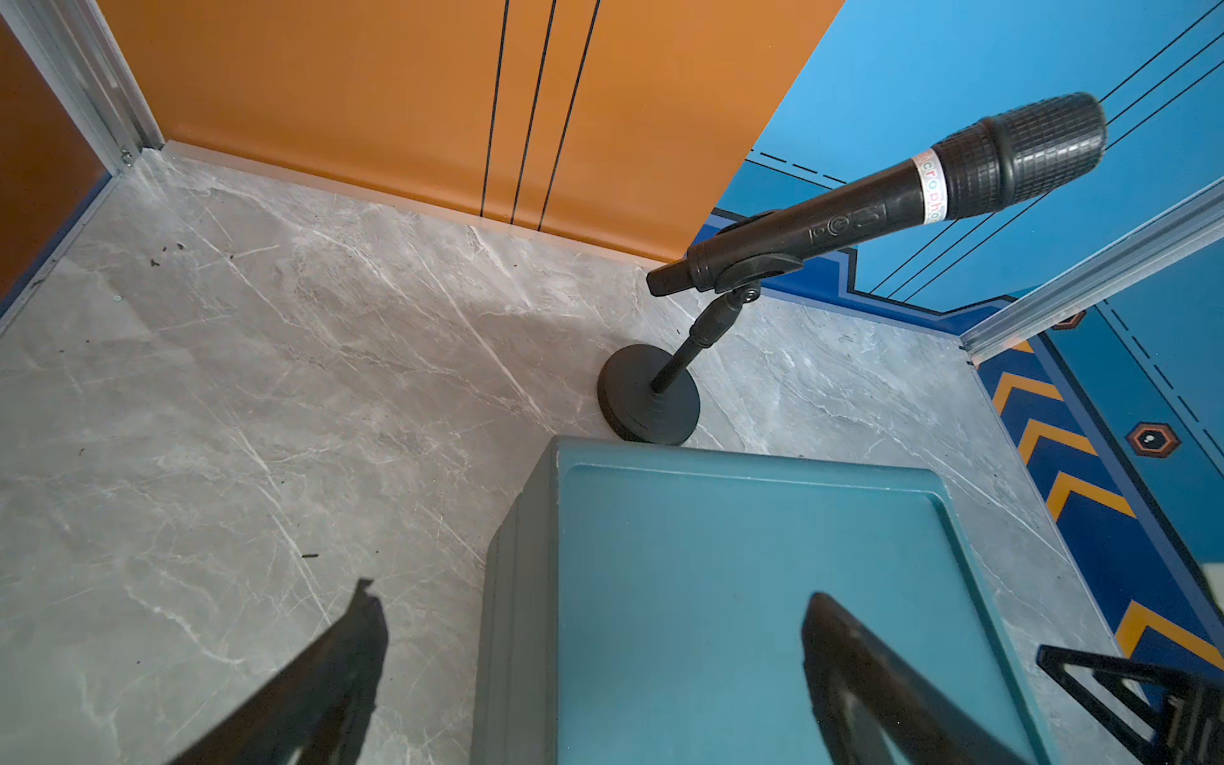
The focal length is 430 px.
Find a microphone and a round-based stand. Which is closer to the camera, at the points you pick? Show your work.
Microphone: at (1034, 147), depth ≈ 20.4 cm
Round-based stand: at (656, 418), depth ≈ 43.2 cm
Depths: 20.4 < 43.2
Closer to the camera: microphone
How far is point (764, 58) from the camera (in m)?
0.398
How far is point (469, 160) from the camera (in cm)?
47.3
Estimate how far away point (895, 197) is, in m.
0.235
